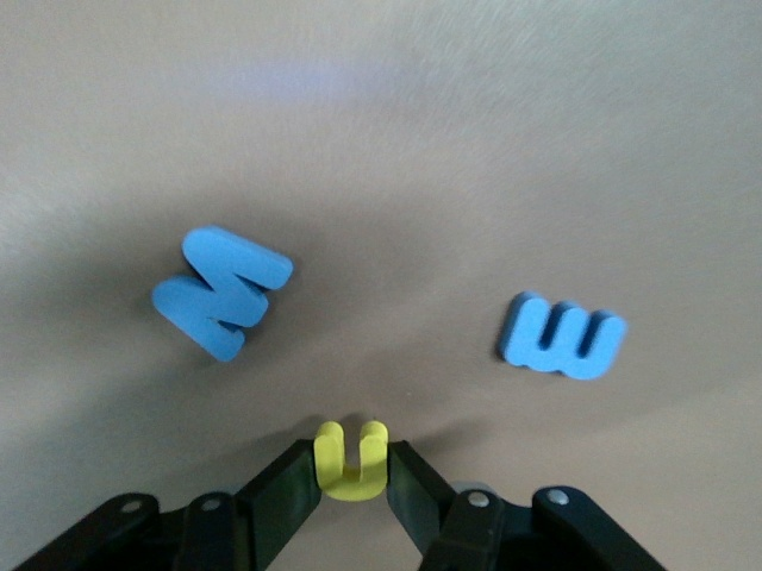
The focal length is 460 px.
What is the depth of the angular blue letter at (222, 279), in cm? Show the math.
Real size ≈ 3.6 cm
Endpoints: (186, 333), (248, 241)
Apparent size = sqrt((248 - 186)^2 + (333 - 241)^2) = 111 px
Depth = focal length * real size / apparent size = 460 * 3.6 / 111 = 14.9 cm
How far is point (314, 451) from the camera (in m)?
0.15
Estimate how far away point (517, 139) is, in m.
0.14
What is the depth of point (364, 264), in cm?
14.8
